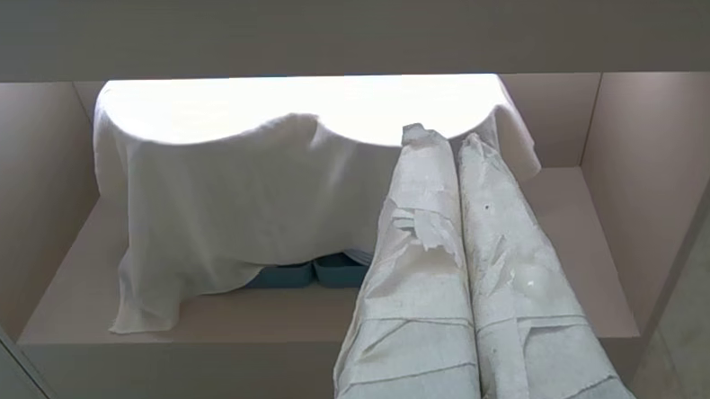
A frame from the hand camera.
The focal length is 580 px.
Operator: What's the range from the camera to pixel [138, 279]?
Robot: 78.8 centimeters
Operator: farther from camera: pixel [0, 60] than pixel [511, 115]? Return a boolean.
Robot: false
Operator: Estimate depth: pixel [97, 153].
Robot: 79.2 centimeters
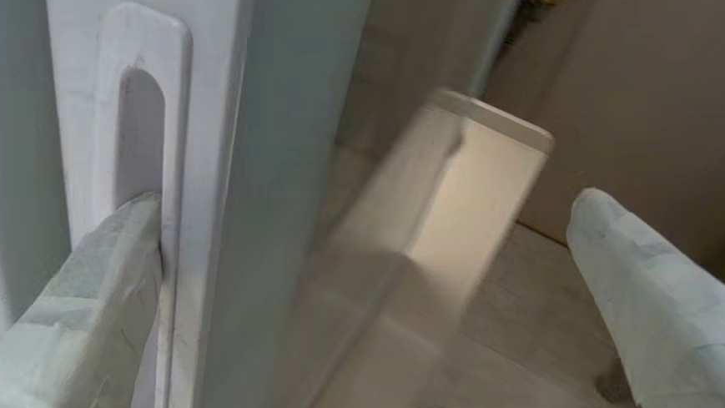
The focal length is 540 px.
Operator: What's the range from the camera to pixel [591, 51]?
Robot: 190.2 centimeters
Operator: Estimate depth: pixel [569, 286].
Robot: 213.9 centimeters
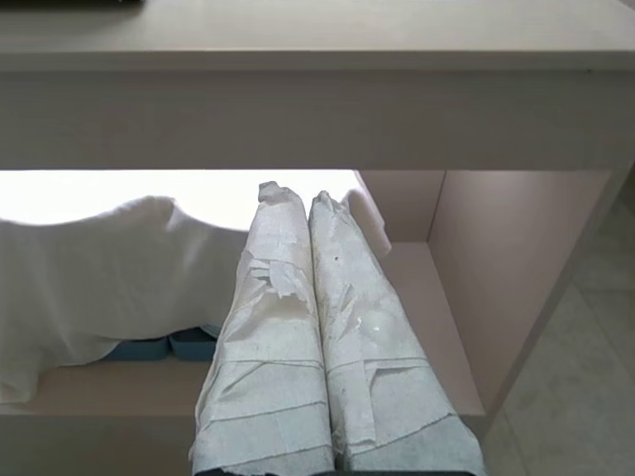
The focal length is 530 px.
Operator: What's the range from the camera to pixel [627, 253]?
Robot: 161.5 centimeters
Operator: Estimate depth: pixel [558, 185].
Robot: 56.6 centimeters
